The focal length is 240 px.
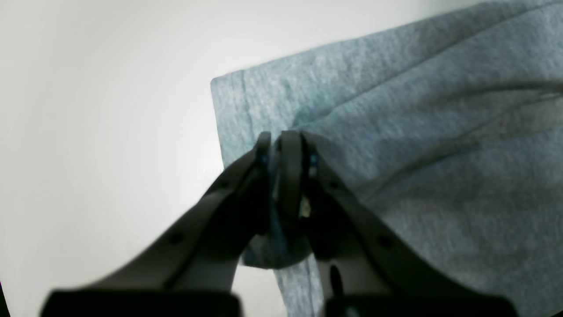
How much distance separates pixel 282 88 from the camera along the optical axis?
15.4 cm

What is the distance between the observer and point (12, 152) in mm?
207

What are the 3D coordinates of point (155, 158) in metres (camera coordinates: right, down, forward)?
(-0.101, -0.002, 0.184)

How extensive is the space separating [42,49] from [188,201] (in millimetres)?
156

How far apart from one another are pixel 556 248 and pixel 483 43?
125mm

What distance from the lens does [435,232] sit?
0.142 meters

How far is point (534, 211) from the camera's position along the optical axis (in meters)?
0.135

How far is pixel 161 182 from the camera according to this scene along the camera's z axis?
0.189 metres

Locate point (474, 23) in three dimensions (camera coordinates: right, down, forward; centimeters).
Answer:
(10.3, -7.5, 12.9)

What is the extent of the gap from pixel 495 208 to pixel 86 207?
1.003 feet

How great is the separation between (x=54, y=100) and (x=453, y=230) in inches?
11.72

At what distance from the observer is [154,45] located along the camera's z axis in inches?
6.30

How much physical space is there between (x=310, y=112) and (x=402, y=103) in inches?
2.10

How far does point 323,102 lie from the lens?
149 mm

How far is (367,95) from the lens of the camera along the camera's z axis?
0.443ft

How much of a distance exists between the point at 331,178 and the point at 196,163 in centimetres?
12.1

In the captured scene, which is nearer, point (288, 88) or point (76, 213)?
point (288, 88)

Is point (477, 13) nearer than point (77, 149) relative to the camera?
Yes

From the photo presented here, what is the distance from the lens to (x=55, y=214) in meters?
0.215

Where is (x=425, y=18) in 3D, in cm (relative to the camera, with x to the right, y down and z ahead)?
(7.7, -8.0, 13.2)

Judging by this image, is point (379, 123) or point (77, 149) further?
point (77, 149)
